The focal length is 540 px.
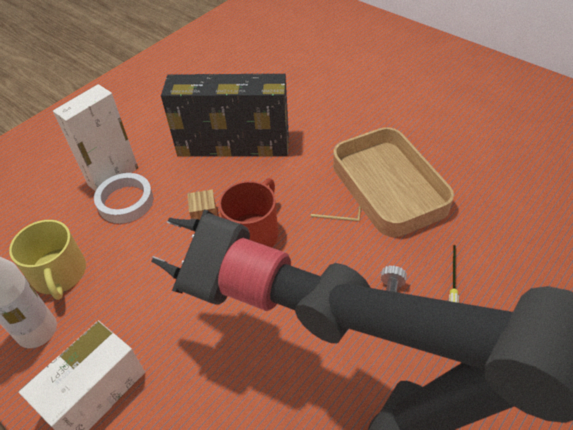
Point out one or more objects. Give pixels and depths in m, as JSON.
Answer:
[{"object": "cube", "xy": [201, 203], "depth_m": 0.892}, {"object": "box", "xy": [227, 114], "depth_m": 0.944}]

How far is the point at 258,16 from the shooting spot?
4.420 ft

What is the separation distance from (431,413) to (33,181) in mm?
829

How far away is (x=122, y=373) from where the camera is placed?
70.2 cm

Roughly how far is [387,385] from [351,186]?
351 millimetres

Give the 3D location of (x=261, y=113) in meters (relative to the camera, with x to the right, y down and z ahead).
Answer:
(-0.045, -0.178, 0.939)

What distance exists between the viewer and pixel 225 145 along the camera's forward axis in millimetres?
1002

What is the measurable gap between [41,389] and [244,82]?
569mm

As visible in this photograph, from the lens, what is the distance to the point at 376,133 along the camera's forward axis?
1001 millimetres

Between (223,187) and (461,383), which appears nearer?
(461,383)

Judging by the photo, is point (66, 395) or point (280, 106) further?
point (280, 106)

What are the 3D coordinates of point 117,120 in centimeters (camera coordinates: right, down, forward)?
(-29.0, -16.2, 91.7)

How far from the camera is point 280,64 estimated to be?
3.973 ft

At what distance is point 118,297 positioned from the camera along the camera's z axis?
83.2 cm

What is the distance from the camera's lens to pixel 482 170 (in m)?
0.97

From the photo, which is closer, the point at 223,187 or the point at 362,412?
the point at 362,412

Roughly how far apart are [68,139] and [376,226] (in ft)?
1.75

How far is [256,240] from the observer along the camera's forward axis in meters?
0.84
